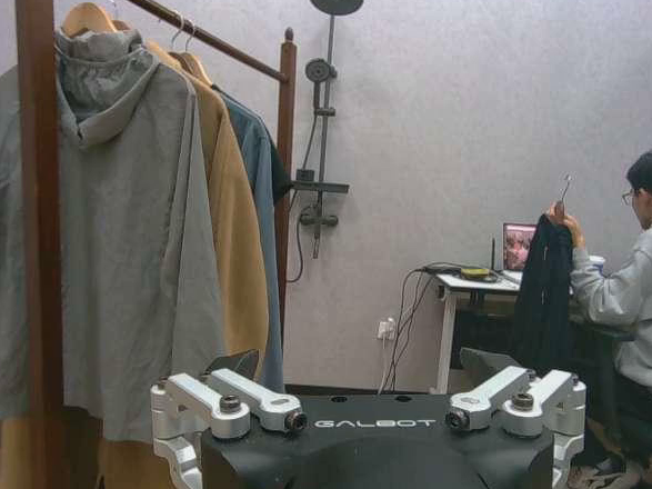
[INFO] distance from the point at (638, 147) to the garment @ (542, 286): 125.9 centimetres
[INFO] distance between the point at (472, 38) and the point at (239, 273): 196.4 centimetres
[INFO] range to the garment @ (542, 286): 143.4 centimetres
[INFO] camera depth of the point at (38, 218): 68.1 centimetres
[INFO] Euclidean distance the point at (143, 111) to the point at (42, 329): 37.8 centimetres
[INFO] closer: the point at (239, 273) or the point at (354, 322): the point at (239, 273)
